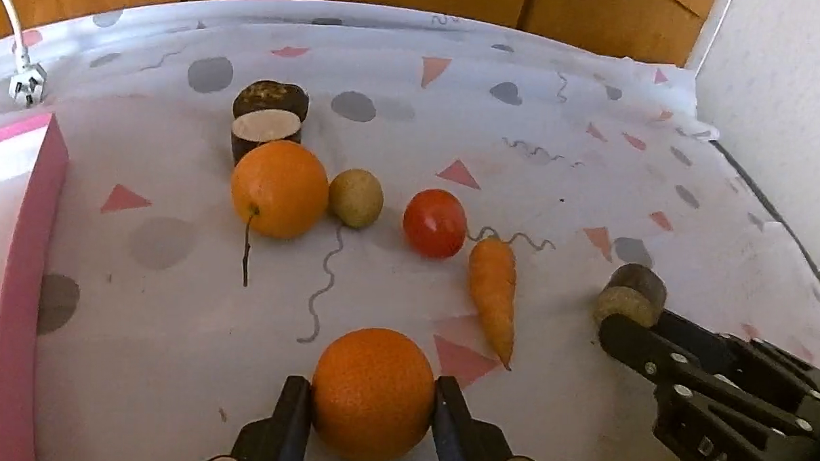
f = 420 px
Could you tell me the width of the small red tomato-like fruit located at (434, 219)?
Answer:
about 2.8 cm
From the fuzzy tan round fruit located at (355, 189), how far is the small red tomato-like fruit located at (434, 219)?
Answer:
about 3.7 cm
From where this photo was taken, how far away is the small red tomato-like fruit located at (434, 219)?
Answer:
about 17.3 cm
Find the distance between the fuzzy tan round fruit located at (355, 189) and the camera.
Answer:
about 17.9 cm
